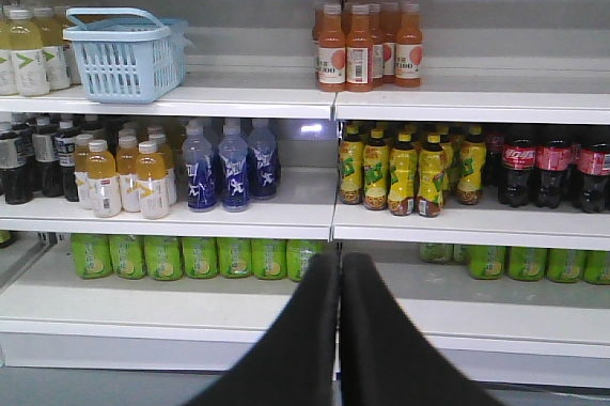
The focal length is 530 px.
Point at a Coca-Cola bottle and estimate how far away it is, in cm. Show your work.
Location: (518, 156)
Edge pixels: (502, 163), (533, 167)
Size in pixels = √((533 − 502)² + (167 − 163)²) = 31 px
True size ≈ 7.4 cm
Depth = focal length × true size / size in pixels = 530 × 7.4 / 31 = 126.5 cm
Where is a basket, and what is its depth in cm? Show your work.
Location: (129, 57)
Edge pixels: (76, 54), (184, 57)
Size in pixels = √((184 − 76)² + (57 − 54)²) = 108 px
True size ≈ 21.1 cm
Depth = focal length × true size / size in pixels = 530 × 21.1 / 108 = 103.5 cm
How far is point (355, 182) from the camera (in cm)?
116.5
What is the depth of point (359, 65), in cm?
108.0
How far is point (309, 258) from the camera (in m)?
1.251
